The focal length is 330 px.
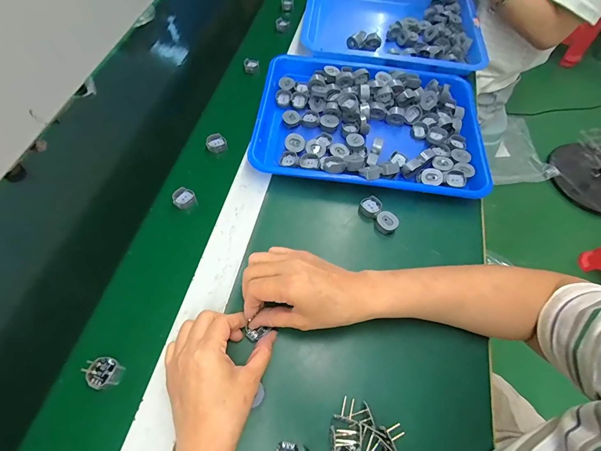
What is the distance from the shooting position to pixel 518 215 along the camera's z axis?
1418 millimetres

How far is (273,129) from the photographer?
1.623 feet

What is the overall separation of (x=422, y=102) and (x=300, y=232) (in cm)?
27.5

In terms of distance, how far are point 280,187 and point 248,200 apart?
0.156ft

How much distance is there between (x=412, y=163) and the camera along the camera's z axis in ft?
1.488

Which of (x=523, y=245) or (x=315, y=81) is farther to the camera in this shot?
(x=523, y=245)

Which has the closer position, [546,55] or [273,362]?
[273,362]

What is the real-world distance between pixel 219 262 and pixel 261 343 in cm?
11.5

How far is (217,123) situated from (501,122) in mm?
784

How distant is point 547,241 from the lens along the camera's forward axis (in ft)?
4.592

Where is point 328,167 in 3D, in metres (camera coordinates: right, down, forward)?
(0.037, -0.077, 0.435)

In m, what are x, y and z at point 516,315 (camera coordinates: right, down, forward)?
(0.220, 0.092, 0.333)

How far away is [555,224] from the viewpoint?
137.2cm

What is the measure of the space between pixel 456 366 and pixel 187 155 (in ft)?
1.440

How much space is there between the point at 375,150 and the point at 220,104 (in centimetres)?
27.2

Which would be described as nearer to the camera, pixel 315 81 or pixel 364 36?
pixel 315 81

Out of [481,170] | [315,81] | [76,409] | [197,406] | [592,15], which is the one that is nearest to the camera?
[197,406]

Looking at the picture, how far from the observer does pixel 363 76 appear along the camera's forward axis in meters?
0.521

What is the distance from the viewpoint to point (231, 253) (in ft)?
1.309

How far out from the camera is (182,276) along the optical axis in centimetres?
43.4

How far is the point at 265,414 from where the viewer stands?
0.321m

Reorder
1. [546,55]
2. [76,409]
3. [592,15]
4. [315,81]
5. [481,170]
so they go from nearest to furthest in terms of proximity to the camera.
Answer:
[76,409] < [481,170] < [315,81] < [592,15] < [546,55]

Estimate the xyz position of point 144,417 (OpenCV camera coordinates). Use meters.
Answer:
(-0.149, 0.183, 0.312)
